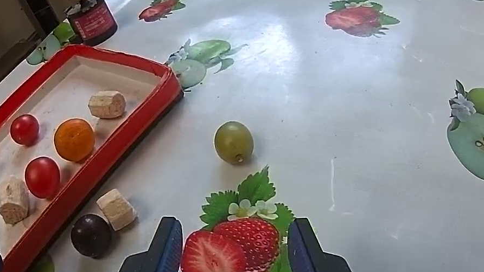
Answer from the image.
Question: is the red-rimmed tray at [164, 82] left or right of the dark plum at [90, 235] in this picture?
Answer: Right.

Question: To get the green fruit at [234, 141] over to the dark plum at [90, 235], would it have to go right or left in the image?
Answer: Left.

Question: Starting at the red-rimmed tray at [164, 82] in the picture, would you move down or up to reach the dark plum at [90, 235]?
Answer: Down.

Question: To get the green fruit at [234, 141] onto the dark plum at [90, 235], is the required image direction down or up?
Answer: Down.

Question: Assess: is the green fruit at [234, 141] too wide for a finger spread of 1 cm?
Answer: Yep.

